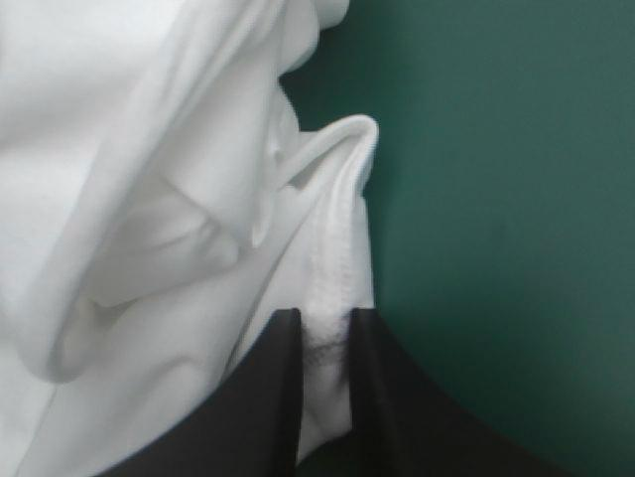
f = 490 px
[request] Verify: point (386, 83) has smaller depth from the camera than point (302, 420).
[reply] No
[request] At what distance from the camera does point (462, 144) appear, in centimeters?
[reply] 13.2
[request] Can you estimate how far point (421, 213) is from point (462, 144), in centimeters?
[reply] 2.2
[request] Find out if point (324, 113) is farther than 7.8 cm from the camera
[reply] Yes
[request] Work out how far point (421, 213) is from the camera's viewpoint. (Unit: centimeters)
[reply] 13.2
[request] Tell me if point (417, 217) is nearer to the camera than 17 cm.
[reply] Yes
[request] More than 20 cm between the camera and point (379, 36)?
[reply] No
[request] How far is point (324, 113) located from point (417, 217), in centimeters?
[reply] 4.3
